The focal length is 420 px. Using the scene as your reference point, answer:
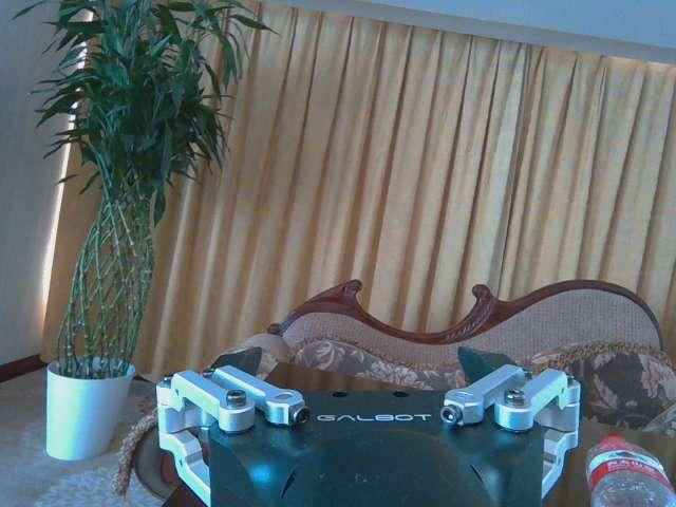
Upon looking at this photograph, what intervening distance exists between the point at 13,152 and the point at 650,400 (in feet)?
9.864

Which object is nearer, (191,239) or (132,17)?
(132,17)

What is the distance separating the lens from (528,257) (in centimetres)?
238.6

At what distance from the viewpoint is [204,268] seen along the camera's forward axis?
2407 millimetres

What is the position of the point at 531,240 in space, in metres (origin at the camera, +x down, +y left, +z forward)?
(-0.107, -1.105, 2.379)

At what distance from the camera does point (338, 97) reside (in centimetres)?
238.7

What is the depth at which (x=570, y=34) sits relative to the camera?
218.2 centimetres

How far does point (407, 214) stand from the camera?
92.87 inches

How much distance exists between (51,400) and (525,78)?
277.8 centimetres

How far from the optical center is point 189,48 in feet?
5.843

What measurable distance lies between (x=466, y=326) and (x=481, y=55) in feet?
5.126

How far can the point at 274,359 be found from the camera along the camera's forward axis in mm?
1486

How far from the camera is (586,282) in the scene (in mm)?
1824

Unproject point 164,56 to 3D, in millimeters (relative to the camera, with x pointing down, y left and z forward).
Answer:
(-898, 776, 1829)

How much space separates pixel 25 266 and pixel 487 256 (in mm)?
2548

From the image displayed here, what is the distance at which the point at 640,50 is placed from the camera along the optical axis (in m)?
2.222

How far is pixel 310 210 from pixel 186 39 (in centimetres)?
103.8

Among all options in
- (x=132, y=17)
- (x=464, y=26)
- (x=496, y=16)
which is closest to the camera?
(x=132, y=17)

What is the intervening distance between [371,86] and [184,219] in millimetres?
1323

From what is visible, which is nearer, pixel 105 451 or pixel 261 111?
pixel 105 451

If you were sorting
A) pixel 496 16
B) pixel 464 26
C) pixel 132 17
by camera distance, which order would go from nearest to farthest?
pixel 132 17 → pixel 496 16 → pixel 464 26

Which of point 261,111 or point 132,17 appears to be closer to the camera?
point 132,17

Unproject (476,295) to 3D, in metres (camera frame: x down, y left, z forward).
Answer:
(0.163, -0.616, 1.859)
